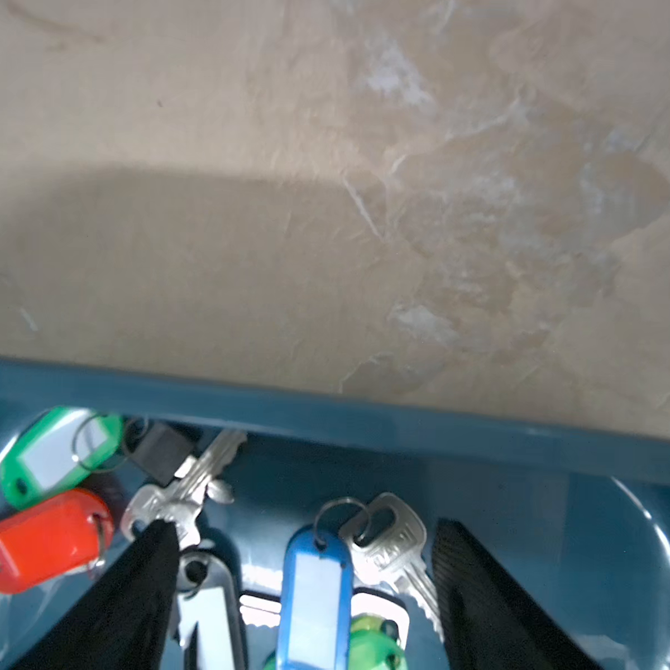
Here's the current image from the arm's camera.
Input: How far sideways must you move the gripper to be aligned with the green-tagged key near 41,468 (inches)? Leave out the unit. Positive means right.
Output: -3.3
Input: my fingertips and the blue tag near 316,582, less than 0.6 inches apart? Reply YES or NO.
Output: NO
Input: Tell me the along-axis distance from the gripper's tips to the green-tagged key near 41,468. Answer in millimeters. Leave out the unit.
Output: 26
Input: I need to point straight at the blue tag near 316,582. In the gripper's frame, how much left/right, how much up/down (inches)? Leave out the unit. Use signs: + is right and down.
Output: (0.1, 1.1)
